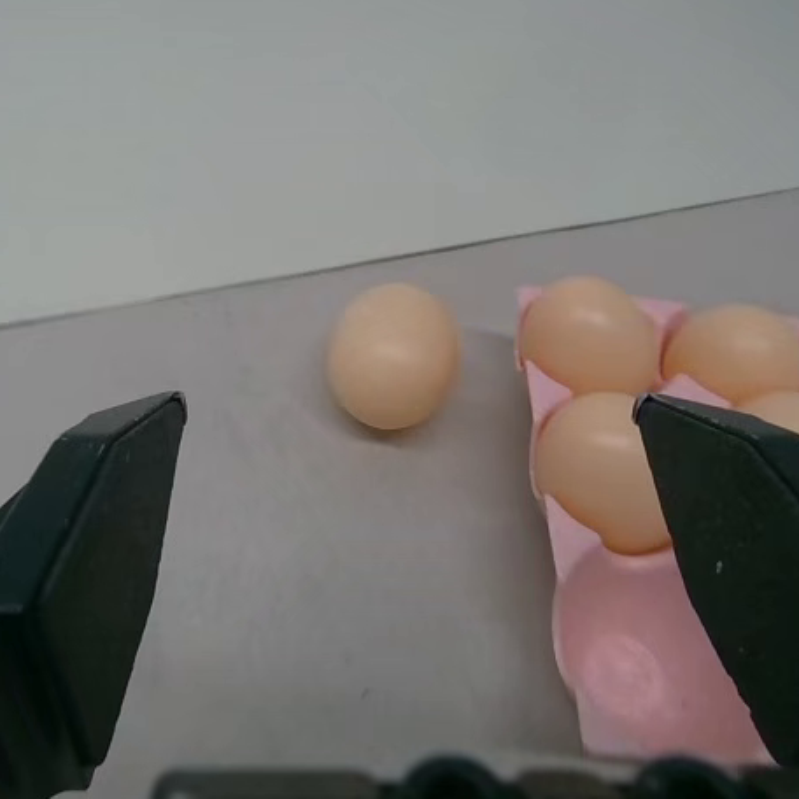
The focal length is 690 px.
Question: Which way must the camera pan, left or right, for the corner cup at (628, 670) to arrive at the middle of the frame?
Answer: right

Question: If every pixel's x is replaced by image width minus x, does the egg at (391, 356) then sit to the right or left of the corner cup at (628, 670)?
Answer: right

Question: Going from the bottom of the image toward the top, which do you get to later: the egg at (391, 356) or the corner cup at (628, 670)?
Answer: the egg

